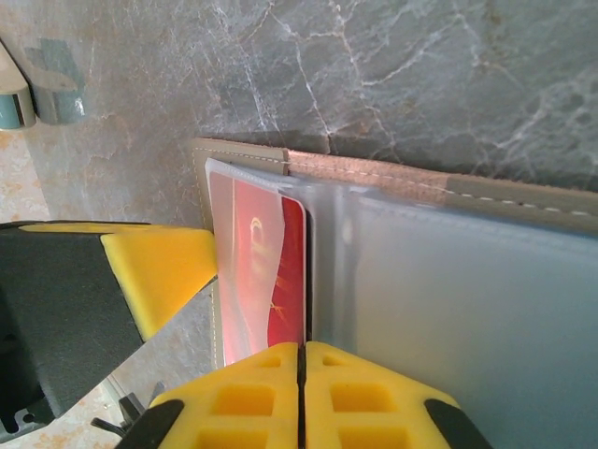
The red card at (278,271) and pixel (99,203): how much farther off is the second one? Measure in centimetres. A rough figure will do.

17

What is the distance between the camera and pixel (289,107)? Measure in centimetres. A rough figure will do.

10

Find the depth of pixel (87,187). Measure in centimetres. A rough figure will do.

29

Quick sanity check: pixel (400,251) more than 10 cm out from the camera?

no

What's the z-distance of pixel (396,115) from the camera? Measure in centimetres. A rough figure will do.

7

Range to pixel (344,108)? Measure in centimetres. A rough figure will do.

8

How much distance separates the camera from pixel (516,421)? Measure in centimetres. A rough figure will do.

7

